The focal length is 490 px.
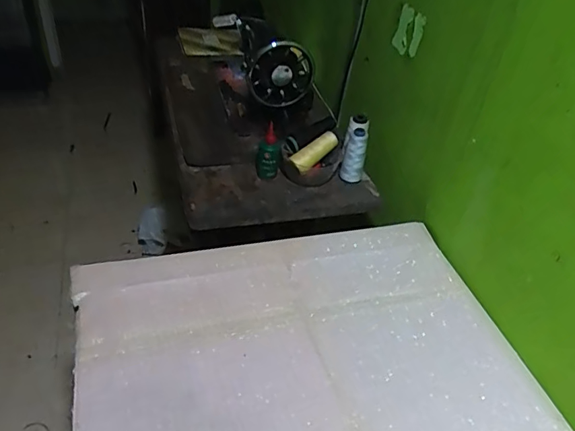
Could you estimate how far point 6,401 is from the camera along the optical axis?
1.396 m

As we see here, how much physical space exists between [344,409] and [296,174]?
19.70 inches

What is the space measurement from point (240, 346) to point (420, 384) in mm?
254

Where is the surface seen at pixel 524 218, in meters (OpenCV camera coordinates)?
(0.344, 0.004, 0.711)

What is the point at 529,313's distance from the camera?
0.678 m

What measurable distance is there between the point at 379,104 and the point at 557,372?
651 mm

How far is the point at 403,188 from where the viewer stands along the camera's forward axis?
0.982 meters

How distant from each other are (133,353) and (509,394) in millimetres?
517

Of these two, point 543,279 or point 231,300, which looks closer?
point 543,279

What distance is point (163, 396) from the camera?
62.5 centimetres

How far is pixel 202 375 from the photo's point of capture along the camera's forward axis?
65.4 cm

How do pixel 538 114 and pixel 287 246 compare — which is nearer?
pixel 538 114

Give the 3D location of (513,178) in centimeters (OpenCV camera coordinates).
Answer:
(33.1, -5.4, 71.8)

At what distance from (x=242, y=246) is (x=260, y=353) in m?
0.207

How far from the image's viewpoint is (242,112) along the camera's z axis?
1138mm

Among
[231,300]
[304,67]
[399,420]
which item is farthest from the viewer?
[304,67]

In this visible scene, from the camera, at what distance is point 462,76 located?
2.734ft

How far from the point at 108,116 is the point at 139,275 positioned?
2222 mm

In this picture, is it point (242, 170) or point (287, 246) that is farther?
point (242, 170)

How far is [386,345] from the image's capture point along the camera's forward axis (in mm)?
713

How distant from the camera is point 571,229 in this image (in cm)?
62.5

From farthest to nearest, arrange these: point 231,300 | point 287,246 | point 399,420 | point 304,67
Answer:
point 304,67 > point 287,246 > point 231,300 > point 399,420

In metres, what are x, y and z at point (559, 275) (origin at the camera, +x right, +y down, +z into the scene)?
(0.356, 0.079, 0.641)
